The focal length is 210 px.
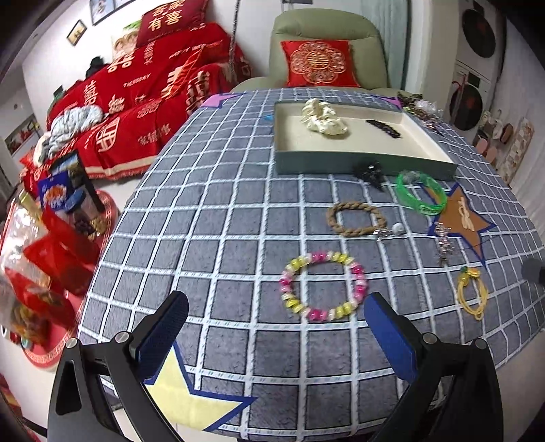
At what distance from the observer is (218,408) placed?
4.30 inches

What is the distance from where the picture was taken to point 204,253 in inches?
7.75

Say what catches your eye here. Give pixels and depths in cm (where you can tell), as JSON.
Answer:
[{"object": "small black clip", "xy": [371, 173], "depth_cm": 23.6}, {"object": "cream scrunchie", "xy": [324, 117], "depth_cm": 31.5}, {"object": "green bangle", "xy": [421, 194]}, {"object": "grey checked worktop", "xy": [218, 218], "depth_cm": 22.4}, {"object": "tray", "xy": [361, 160], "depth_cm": 23.7}, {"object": "black hair clip", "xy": [383, 128], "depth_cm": 33.4}]

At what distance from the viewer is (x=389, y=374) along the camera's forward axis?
0.12 metres

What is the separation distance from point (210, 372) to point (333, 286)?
4.83 inches

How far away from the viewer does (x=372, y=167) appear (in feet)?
0.79

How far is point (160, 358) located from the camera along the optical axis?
6.9 centimetres

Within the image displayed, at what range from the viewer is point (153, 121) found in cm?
93.8

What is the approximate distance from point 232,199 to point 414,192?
23.7 cm

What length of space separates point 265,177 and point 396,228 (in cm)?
16.6

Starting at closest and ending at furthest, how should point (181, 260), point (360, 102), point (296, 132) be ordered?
1. point (181, 260)
2. point (296, 132)
3. point (360, 102)

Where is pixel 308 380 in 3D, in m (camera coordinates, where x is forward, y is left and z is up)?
(0.123, -0.024, -0.107)

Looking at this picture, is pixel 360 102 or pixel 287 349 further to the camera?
pixel 360 102

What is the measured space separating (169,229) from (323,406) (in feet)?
0.75

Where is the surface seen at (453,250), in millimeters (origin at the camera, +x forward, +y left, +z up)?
(175, -204, -20)

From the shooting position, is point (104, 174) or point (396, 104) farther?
point (104, 174)

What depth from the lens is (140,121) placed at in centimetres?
92.7

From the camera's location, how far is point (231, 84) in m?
0.88
